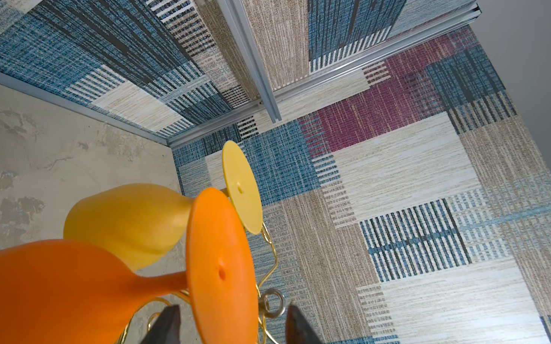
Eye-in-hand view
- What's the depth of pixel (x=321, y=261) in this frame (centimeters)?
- 77.7 centimeters
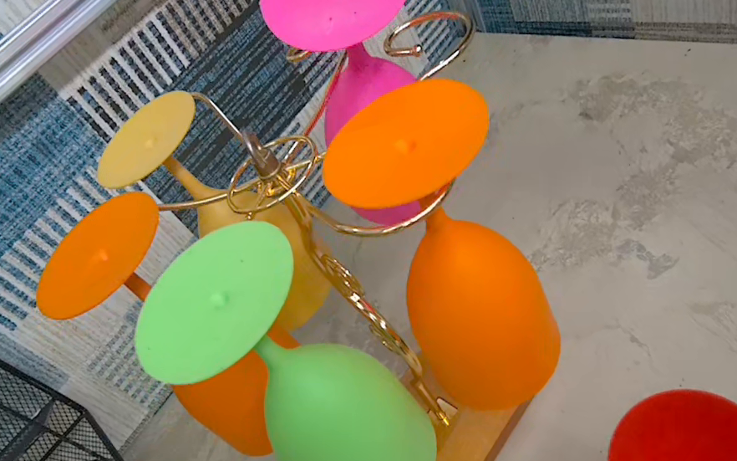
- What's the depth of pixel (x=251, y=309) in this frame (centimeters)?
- 22.5 centimeters
